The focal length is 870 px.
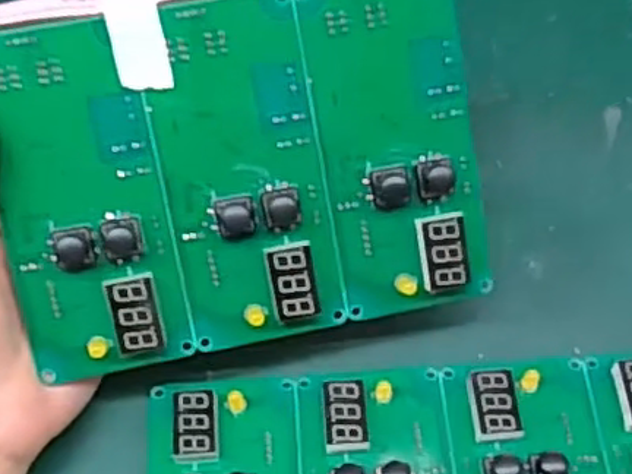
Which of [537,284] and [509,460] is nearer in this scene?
[509,460]

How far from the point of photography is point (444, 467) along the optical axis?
0.282 metres

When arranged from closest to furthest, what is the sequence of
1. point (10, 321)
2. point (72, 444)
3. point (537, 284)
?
point (10, 321) < point (72, 444) < point (537, 284)

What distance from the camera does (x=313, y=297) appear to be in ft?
0.913

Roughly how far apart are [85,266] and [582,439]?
172 millimetres

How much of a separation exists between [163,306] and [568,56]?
19.7 centimetres

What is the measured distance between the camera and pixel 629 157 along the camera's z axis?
344 millimetres

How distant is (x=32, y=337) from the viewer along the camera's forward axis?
27.2 centimetres

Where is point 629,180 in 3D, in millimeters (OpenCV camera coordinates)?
(121, -21, 340)

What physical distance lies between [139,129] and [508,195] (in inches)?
5.70

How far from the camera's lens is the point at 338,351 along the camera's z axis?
31.5 cm

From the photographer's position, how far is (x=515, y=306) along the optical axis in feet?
1.051

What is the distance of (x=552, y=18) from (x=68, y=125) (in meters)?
0.209

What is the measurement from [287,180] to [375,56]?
0.047 meters

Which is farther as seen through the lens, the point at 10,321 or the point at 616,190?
the point at 616,190

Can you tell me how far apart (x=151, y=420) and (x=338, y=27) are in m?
0.142

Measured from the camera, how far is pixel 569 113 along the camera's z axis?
35.1 cm

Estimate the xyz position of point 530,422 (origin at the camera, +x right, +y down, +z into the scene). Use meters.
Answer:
(0.073, 0.063, 0.292)

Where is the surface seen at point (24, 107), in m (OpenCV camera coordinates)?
(-0.087, -0.038, 0.264)

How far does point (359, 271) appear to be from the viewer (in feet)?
0.933

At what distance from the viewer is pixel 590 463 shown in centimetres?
28.3

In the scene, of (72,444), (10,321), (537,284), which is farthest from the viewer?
(537,284)
